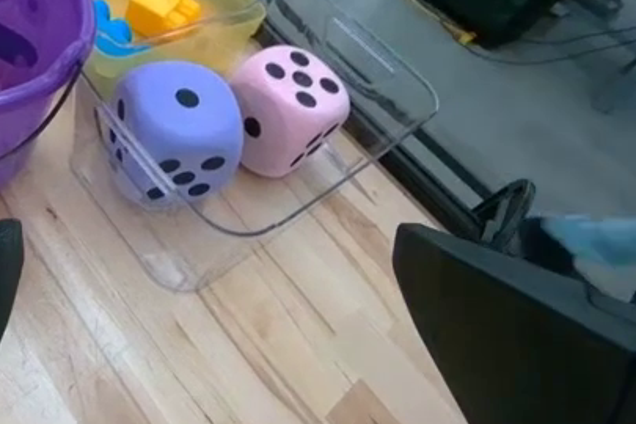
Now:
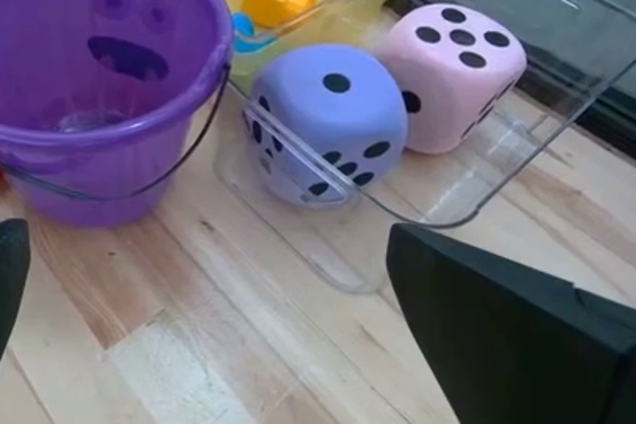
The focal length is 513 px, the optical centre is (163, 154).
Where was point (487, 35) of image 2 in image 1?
[322, 81]
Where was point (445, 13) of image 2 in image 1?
[293, 55]
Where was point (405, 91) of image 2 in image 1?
[250, 117]
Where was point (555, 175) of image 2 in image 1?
[360, 209]
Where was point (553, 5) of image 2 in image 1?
[377, 66]
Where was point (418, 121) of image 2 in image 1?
[257, 145]
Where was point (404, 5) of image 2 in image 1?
[268, 41]
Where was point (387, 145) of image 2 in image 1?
[222, 160]
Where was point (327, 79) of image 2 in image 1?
[179, 93]
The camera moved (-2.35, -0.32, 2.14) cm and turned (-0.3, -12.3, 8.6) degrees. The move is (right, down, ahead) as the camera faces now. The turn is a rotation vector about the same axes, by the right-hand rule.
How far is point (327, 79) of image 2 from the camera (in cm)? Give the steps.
In image 1: (179, 93)
Lens distortion: small
Without the rotation = (179, 93) rotated by (0.3, 12.3, -8.6) degrees = (281, 78)
Parallax in x = 281 - 327 = -46 px
Pixels from centre = 281 - 163 = 118 px
Depth = (focal length * move right - pixels from centre * move ahead) / parallax = (513 * (-2.35) - 118 * 2.14) / (-46) = (-1205.55 - 252.52) / (-46) = -1458.07 / (-46) = 31.7 cm
